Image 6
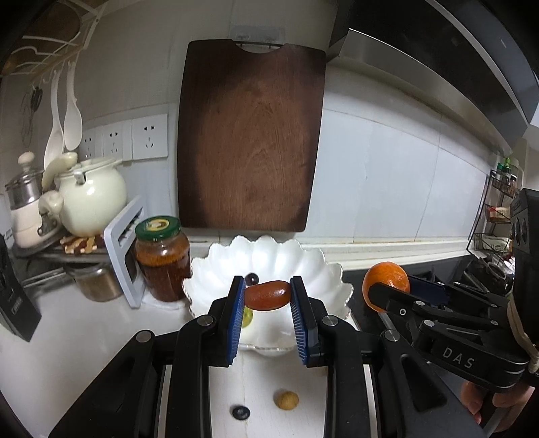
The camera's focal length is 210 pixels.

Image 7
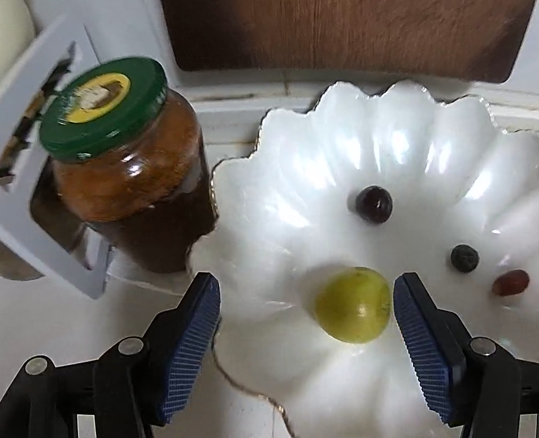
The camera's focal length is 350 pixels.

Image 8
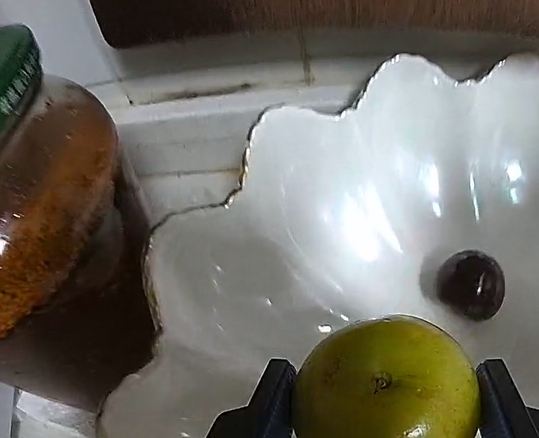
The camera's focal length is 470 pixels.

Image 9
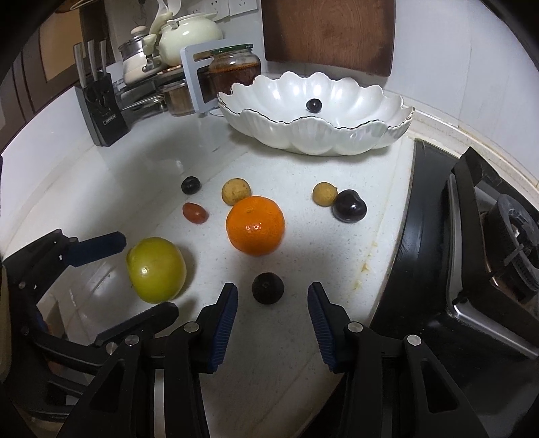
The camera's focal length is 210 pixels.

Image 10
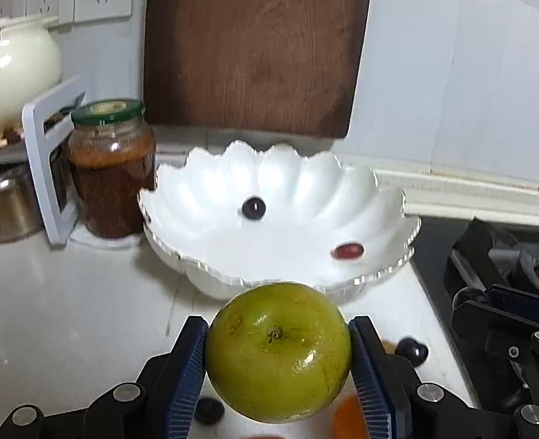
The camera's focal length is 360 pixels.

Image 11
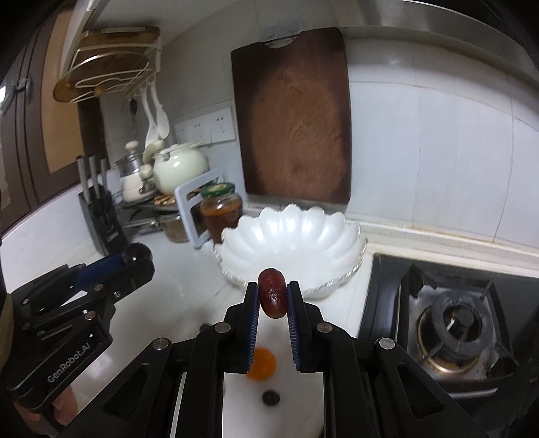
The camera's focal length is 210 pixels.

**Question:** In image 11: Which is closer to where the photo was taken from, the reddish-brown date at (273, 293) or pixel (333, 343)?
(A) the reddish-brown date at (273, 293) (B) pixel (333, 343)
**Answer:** B

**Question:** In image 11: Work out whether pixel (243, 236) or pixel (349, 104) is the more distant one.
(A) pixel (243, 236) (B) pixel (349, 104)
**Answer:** A

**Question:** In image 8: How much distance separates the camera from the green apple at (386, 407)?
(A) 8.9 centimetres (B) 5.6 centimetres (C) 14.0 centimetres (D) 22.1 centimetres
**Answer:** A

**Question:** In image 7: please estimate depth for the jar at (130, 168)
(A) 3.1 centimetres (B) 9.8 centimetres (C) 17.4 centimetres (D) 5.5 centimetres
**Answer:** C

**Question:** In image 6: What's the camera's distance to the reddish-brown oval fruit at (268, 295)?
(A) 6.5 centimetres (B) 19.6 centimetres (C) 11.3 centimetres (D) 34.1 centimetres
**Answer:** C

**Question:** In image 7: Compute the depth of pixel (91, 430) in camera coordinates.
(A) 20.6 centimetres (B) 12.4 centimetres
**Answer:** A

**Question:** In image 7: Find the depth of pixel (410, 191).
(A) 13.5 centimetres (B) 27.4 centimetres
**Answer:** B

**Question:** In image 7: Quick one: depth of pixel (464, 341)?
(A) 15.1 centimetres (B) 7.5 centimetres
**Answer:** B

